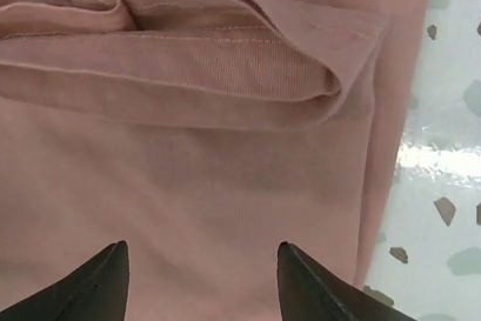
Teleop check — nudging the hand 8 centimeters forward, would it still be short of the pink cloth at (145, 77)? Write 1 for yes and 0 for no.

0

Gripper needs to go left or right to reach the pink cloth at (145, 77)?

left

